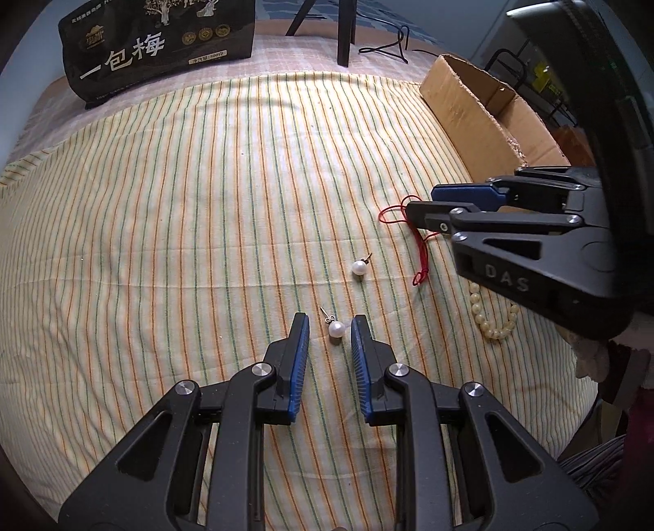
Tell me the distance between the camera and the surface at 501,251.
I'd say 7.7 cm.
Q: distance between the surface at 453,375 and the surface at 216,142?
approx 23.3 cm
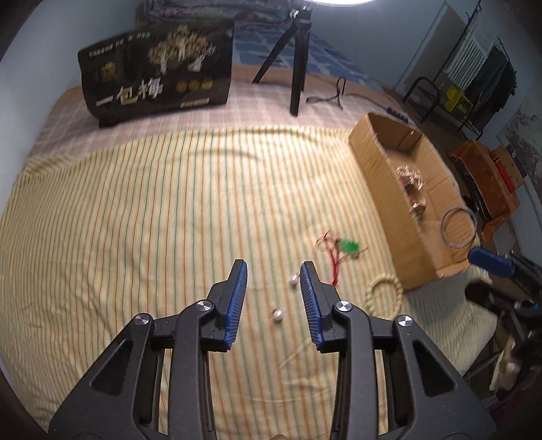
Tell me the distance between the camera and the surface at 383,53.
I'd say 126.8 cm.
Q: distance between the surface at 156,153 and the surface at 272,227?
approx 17.4 cm
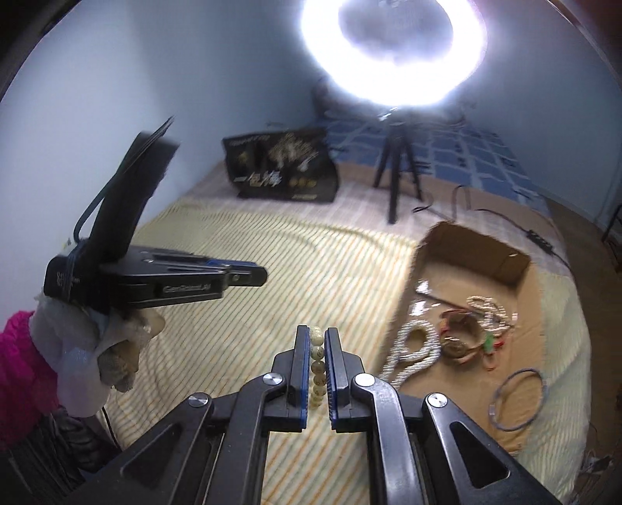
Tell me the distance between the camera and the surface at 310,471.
I'd say 16.9 cm.
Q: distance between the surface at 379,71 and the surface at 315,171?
approx 22.3 cm
